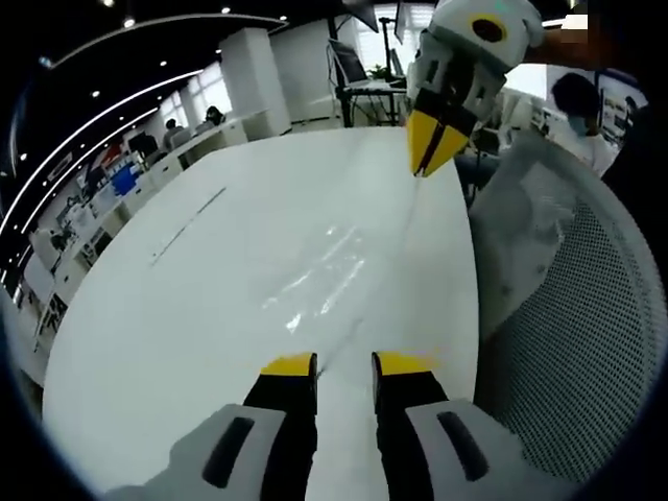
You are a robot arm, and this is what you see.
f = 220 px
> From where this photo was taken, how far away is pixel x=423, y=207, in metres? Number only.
0.328
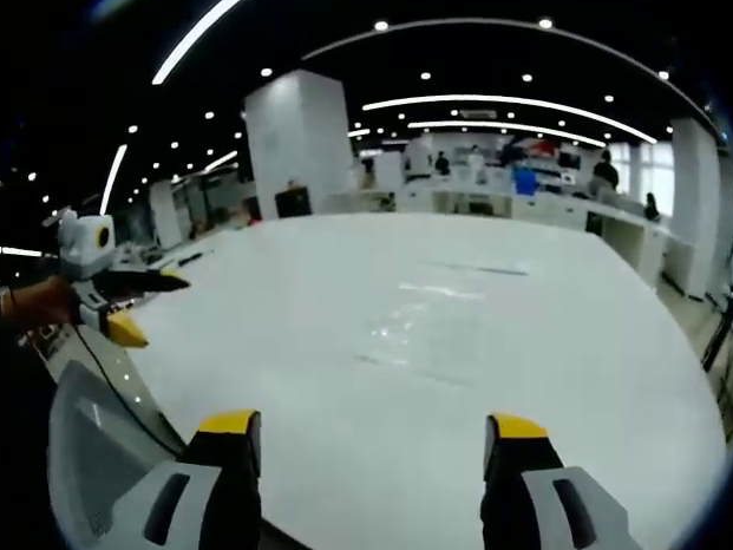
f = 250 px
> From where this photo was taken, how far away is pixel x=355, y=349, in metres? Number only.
0.340
